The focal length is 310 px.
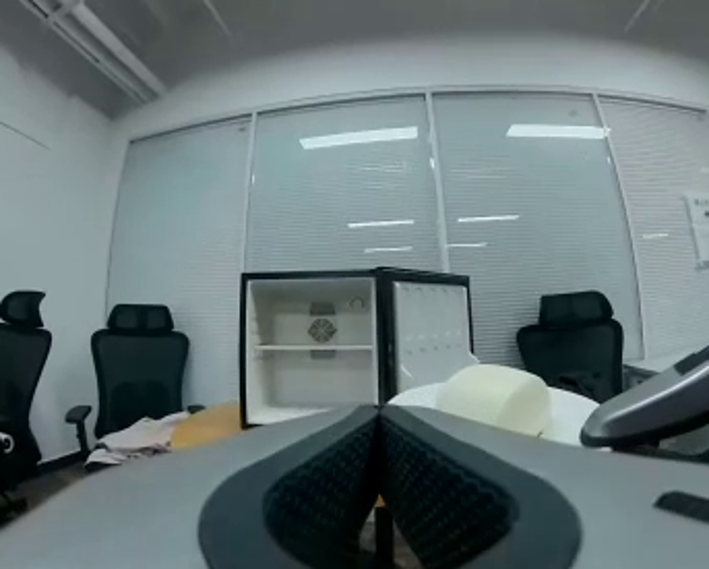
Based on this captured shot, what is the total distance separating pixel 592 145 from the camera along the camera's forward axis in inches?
54.90

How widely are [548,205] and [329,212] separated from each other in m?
1.16

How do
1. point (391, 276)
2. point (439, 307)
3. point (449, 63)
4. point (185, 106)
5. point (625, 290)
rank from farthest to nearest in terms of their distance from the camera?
1. point (185, 106)
2. point (449, 63)
3. point (625, 290)
4. point (439, 307)
5. point (391, 276)

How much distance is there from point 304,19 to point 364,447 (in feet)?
8.66

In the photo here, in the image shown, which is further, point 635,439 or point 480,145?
point 480,145

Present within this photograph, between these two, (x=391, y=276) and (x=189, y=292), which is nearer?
(x=391, y=276)

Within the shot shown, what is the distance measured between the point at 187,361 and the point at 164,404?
276 mm

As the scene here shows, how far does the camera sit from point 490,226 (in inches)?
57.14

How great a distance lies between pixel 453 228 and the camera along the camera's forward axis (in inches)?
58.36

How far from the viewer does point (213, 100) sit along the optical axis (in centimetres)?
183.6

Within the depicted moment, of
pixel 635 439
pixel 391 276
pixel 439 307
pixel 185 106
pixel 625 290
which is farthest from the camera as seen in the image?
pixel 185 106

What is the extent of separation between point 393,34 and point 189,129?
1.52m

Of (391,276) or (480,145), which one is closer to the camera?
(391,276)

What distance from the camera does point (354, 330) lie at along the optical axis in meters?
1.03

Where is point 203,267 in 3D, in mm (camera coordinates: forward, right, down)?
(1694, -858, -85)

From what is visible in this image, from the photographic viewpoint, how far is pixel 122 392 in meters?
1.36

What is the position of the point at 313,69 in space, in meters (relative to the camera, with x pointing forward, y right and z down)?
(1.737, -0.287, -1.377)

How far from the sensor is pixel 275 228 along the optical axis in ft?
5.39

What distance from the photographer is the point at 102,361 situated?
53.32 inches

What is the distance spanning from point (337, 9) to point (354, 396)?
248.5 centimetres

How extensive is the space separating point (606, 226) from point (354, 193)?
1.38m

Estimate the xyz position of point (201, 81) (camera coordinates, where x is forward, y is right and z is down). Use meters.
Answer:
(1.884, -1.136, -1.440)

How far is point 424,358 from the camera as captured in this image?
0.86 metres
